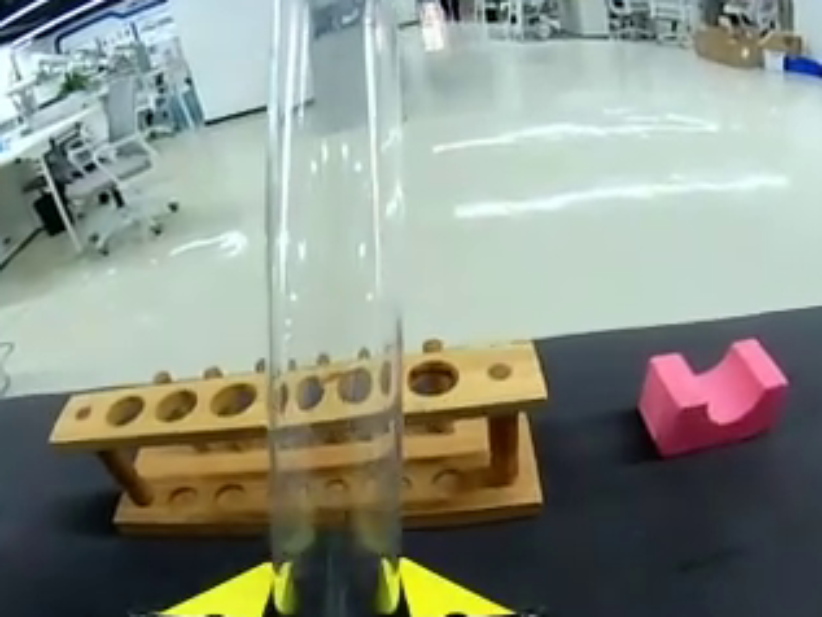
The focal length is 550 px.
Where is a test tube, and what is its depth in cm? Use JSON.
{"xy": [338, 283], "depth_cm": 8.2}
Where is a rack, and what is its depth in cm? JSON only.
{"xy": [237, 400], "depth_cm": 25.2}
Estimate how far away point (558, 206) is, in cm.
222.8
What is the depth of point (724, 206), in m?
2.016
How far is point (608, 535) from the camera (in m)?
0.240
